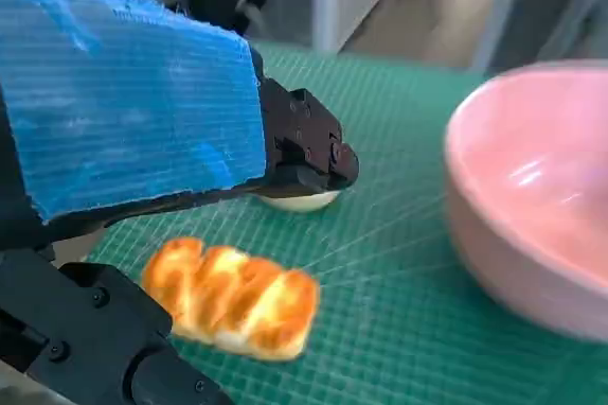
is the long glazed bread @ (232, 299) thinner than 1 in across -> No.
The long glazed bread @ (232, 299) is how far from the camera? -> The long glazed bread @ (232, 299) sits about 24.3 cm away.
